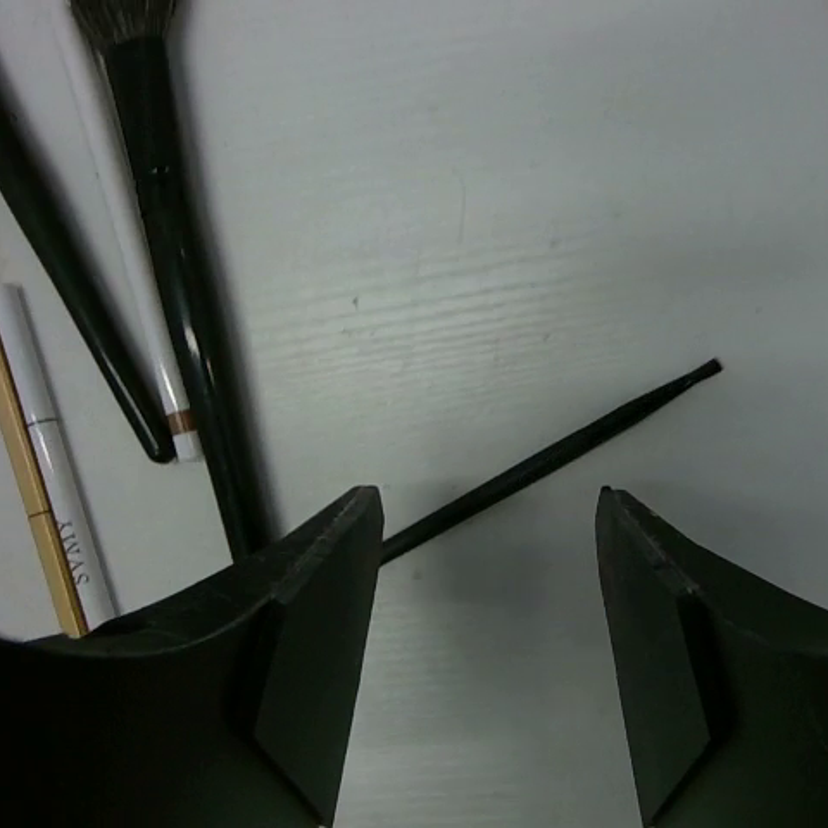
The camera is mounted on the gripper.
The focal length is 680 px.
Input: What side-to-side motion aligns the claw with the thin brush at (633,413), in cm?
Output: right by 3.6 cm
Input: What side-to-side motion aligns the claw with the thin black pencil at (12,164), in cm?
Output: left by 12.8 cm
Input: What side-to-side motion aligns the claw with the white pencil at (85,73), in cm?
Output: left by 11.0 cm
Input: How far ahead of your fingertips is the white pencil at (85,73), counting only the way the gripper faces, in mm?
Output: 107 mm
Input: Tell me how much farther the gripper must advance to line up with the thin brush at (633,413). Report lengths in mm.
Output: 30 mm
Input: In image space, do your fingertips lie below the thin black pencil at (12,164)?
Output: yes
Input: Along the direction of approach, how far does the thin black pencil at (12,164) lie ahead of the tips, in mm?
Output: 85 mm
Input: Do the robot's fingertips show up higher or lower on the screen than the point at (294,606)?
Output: higher
